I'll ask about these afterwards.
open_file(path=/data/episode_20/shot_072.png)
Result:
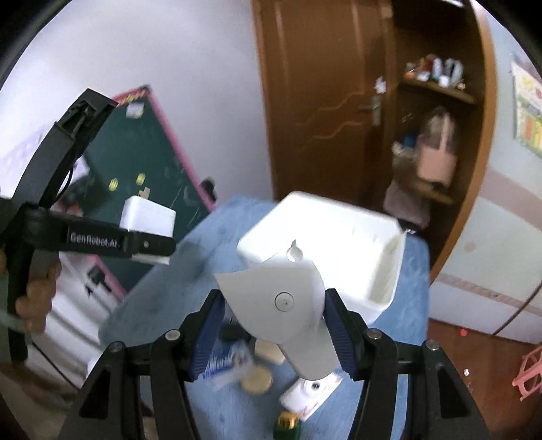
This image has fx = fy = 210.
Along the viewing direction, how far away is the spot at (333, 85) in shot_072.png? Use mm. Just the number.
986

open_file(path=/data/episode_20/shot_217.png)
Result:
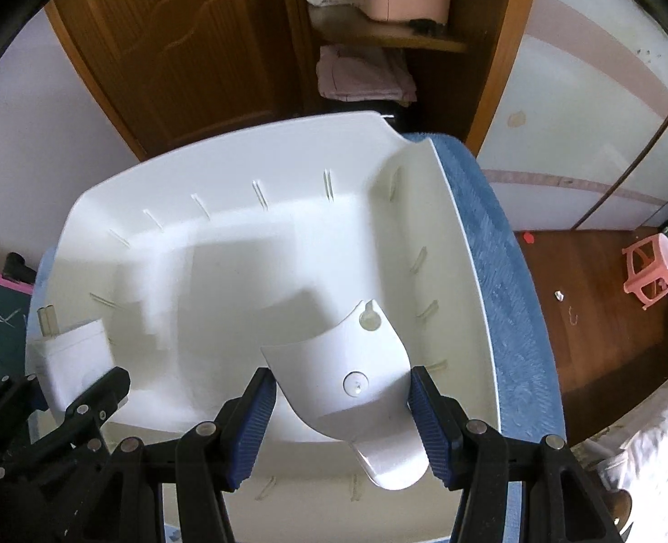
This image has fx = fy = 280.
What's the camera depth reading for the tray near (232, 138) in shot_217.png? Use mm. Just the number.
171

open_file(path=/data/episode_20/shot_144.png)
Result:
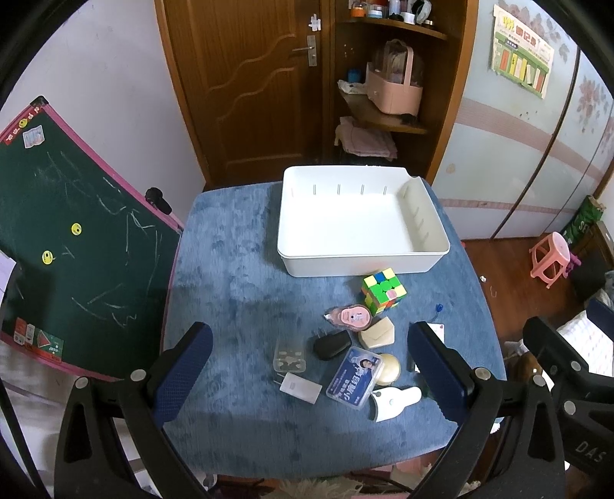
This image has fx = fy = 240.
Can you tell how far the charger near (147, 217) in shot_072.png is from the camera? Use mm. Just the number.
159

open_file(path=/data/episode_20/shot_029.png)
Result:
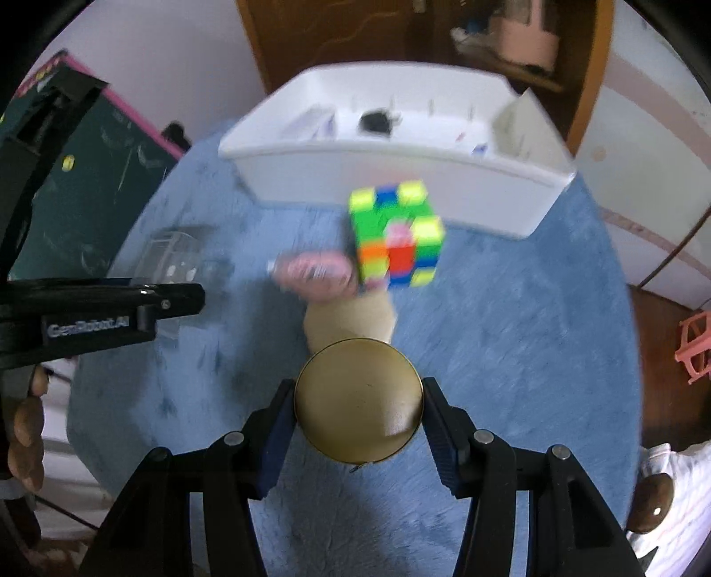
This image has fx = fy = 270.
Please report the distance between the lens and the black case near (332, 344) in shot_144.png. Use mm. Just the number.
351

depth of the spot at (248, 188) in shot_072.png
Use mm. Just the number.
1462

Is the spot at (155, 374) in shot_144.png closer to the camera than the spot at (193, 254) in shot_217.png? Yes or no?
yes

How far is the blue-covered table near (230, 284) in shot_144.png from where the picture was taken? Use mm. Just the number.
439

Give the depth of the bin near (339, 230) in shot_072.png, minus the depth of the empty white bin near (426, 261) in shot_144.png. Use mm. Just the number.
142

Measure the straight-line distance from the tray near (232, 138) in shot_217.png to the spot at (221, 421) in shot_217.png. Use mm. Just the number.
174

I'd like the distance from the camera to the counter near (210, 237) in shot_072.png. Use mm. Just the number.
577

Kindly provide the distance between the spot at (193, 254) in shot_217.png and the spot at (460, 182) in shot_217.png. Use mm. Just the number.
259

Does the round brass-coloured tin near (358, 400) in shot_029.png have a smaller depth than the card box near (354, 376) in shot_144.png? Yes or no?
yes

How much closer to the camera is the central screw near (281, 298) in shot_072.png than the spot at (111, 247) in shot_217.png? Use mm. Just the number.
123

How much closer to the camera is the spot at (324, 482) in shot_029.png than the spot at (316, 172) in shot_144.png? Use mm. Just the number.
354

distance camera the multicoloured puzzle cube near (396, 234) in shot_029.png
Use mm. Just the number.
162

